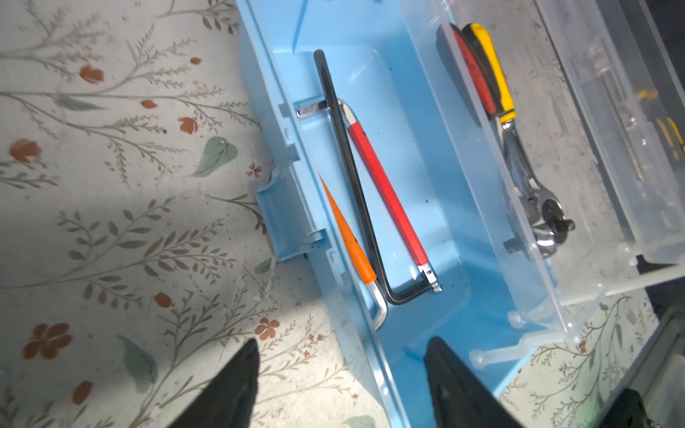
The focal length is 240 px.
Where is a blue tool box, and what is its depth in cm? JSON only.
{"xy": [431, 176], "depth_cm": 23.5}
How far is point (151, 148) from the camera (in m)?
0.151
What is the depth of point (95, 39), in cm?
15.0
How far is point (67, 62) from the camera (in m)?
0.142
